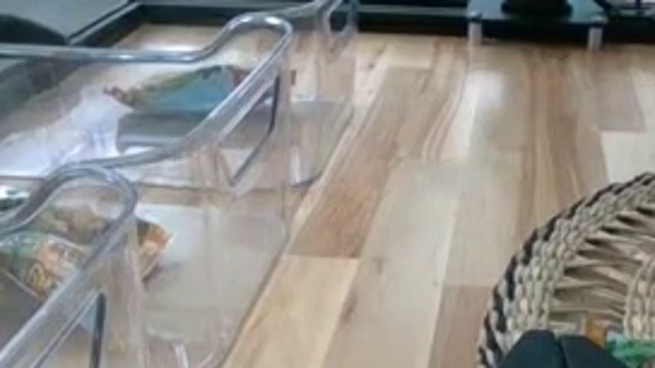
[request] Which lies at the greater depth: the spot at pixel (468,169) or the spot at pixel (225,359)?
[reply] Between the spot at pixel (468,169) and the spot at pixel (225,359), the one lying at greater depth is the spot at pixel (468,169).
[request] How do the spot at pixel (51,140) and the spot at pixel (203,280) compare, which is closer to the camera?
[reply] Of the spot at pixel (51,140) and the spot at pixel (203,280), the camera is closer to the spot at pixel (203,280).
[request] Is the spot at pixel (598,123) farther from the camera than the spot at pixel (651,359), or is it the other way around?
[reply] Checking the spot at pixel (598,123) against the spot at pixel (651,359), the farther from the camera turns out to be the spot at pixel (598,123).
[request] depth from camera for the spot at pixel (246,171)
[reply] The depth of the spot at pixel (246,171) is 35.6 cm.
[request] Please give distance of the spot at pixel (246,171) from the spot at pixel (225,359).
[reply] The segment joining the spot at pixel (246,171) and the spot at pixel (225,359) has a length of 8.1 cm.
